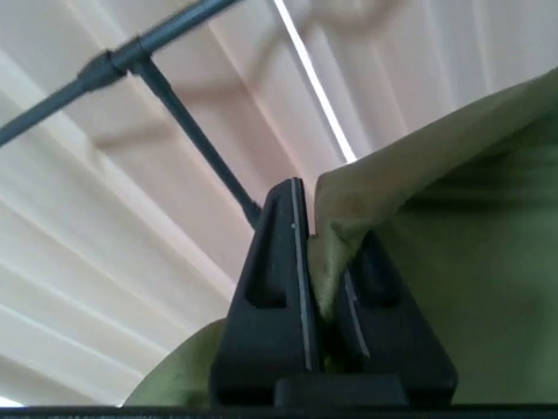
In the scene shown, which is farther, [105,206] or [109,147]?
[105,206]

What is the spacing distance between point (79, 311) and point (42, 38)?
2.451 ft

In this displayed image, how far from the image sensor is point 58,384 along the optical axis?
125.8cm

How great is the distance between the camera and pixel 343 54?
0.601 m

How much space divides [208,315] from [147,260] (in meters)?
0.282

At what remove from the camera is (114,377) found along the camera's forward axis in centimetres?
133.2

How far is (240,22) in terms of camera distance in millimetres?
566

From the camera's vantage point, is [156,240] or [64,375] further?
[64,375]

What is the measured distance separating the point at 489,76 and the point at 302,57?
350 millimetres

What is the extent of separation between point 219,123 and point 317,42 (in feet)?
0.711

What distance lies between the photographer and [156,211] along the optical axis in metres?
0.773

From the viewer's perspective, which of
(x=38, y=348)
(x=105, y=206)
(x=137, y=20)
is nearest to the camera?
(x=137, y=20)

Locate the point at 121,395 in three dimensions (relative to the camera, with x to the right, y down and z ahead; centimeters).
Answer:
(-58.6, 68.9, 141.9)

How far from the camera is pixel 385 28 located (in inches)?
24.09

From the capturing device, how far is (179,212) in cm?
79.3

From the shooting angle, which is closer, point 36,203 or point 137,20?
point 137,20

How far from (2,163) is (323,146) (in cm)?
59.9

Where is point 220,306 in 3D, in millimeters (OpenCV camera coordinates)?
(-171, 281, 1115)

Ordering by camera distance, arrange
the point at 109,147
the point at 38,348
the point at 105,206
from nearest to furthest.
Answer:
1. the point at 109,147
2. the point at 105,206
3. the point at 38,348

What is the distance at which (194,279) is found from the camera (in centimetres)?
103.4

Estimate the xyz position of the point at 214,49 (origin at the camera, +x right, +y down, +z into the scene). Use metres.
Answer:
(-0.105, -0.261, 0.623)

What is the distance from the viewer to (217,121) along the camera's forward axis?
2.195ft

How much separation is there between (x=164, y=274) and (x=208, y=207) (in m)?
0.268
